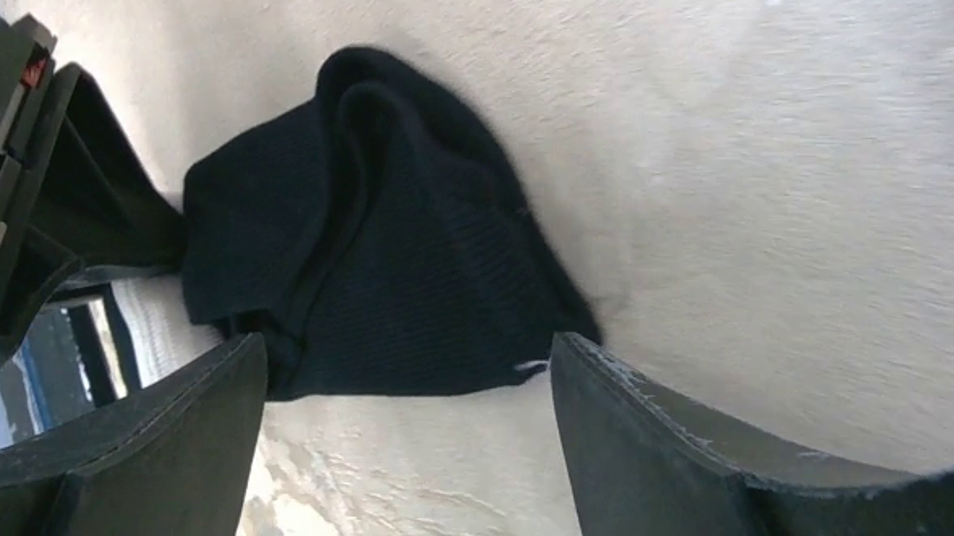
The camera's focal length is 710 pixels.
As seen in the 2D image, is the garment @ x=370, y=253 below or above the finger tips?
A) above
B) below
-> A
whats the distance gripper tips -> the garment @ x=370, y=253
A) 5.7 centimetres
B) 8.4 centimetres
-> A
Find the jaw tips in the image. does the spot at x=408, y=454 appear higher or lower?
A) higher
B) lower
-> B
